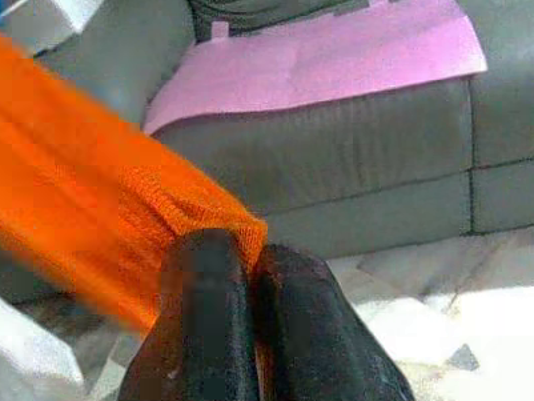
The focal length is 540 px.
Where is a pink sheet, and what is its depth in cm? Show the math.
Position in the image: (337, 49)
Edges: (168, 81), (469, 21)
Size in the image = sqrt((469 - 168)**2 + (81 - 21)**2) = 307 px
Real size ~ 50.2 cm
Depth = focal length * real size / size in the image = 540 * 50.2 / 307 = 88.3 cm
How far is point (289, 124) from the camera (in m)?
0.839
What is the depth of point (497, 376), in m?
0.841
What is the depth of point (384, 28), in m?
0.906
